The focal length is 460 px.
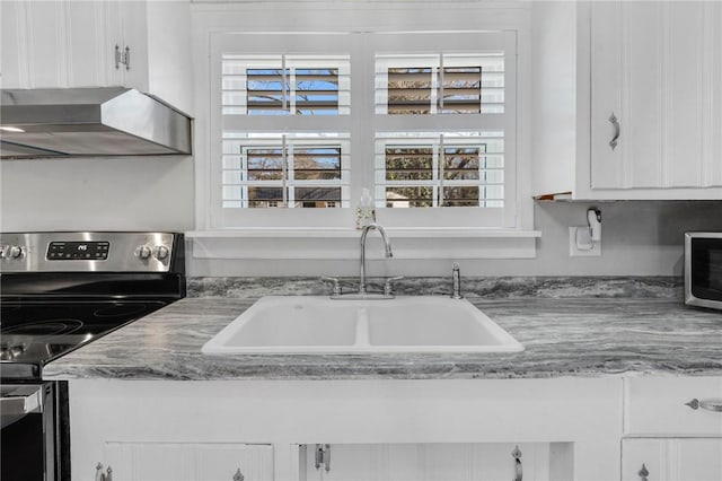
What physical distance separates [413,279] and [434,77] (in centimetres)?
77

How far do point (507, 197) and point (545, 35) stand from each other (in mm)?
567

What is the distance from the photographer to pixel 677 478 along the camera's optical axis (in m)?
1.02

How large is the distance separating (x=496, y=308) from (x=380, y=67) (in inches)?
38.7

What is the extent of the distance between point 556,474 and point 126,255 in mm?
1480

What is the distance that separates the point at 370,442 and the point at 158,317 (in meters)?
0.77

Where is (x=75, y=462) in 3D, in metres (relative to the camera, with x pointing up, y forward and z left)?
(-0.49, 1.01, 0.63)

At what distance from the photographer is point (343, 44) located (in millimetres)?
1724

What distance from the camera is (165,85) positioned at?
1452 mm

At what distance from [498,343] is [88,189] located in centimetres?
153

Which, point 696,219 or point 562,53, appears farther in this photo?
point 696,219

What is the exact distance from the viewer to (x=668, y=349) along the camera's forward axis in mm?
1057

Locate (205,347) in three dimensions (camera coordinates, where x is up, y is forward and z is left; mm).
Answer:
(-243, 1047, 353)

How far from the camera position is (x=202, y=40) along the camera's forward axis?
5.59 feet

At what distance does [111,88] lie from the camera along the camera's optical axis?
4.27ft

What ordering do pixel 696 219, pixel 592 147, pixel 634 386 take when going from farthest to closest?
pixel 696 219 > pixel 592 147 > pixel 634 386

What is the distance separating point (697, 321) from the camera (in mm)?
1334

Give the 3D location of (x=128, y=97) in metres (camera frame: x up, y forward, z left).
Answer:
(0.40, 1.28, 0.65)

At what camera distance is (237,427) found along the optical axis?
1.01 meters

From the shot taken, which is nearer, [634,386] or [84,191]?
[634,386]

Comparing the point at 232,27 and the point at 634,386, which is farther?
the point at 232,27

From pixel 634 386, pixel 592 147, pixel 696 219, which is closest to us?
pixel 634 386

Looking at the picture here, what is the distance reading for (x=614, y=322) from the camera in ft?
4.31
